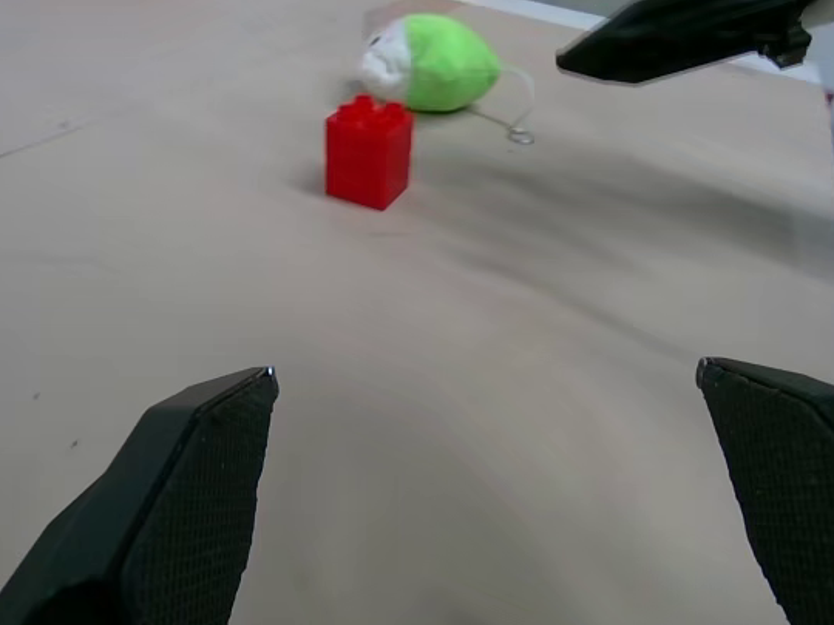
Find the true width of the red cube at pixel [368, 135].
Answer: 39 mm
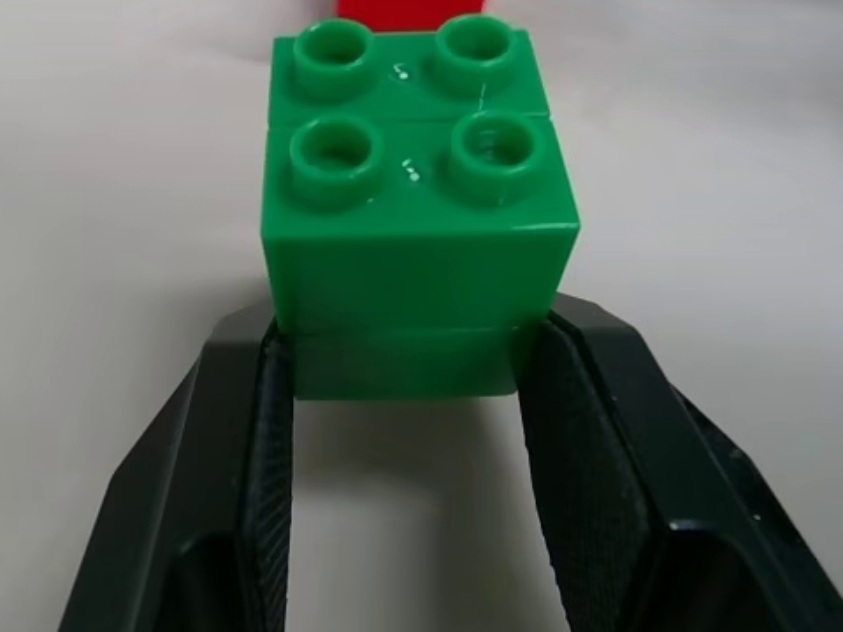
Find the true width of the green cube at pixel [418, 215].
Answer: 34 mm
